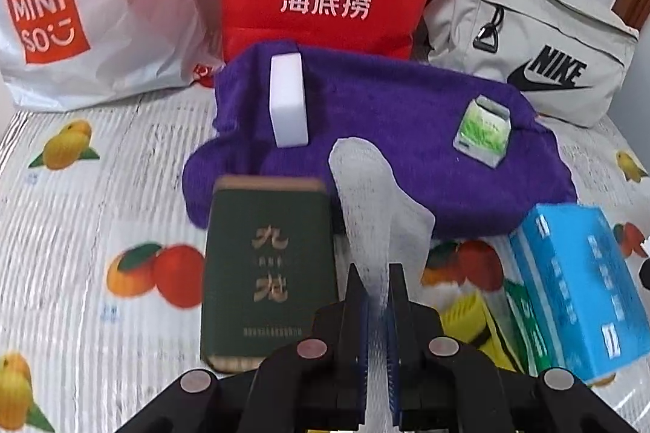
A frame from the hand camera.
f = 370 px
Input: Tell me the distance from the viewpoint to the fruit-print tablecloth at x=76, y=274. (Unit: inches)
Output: 8.4 in
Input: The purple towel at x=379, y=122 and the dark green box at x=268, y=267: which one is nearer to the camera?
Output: the dark green box
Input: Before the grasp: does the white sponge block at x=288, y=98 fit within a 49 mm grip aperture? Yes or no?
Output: yes
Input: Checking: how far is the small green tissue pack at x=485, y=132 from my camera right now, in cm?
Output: 38.9 cm
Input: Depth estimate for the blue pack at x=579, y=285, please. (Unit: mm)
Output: 249 mm
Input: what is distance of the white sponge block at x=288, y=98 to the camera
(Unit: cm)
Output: 30.3 cm
